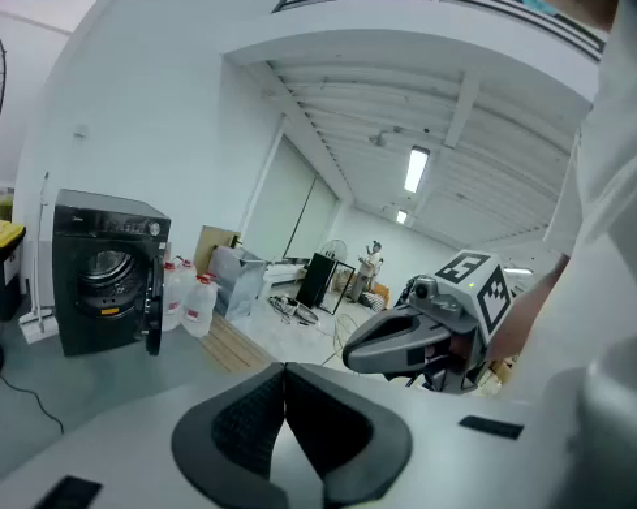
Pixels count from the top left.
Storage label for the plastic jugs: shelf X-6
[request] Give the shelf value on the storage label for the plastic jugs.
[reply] X-6
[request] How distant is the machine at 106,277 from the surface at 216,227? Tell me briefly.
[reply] Somewhere around 135.3 centimeters.
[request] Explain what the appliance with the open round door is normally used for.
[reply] It is normally used for washing clothes.
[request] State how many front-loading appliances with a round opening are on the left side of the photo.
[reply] One
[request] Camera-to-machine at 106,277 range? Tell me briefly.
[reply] Close to 80.4 centimeters.
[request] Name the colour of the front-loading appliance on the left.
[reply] Black
